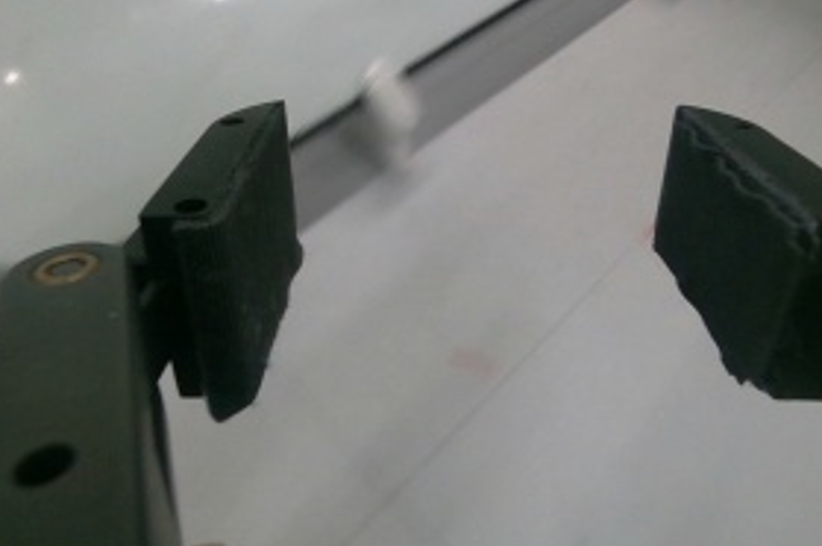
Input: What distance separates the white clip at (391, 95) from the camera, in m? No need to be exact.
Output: 0.19 metres from the camera.
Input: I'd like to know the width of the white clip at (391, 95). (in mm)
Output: Maybe 17 millimetres.
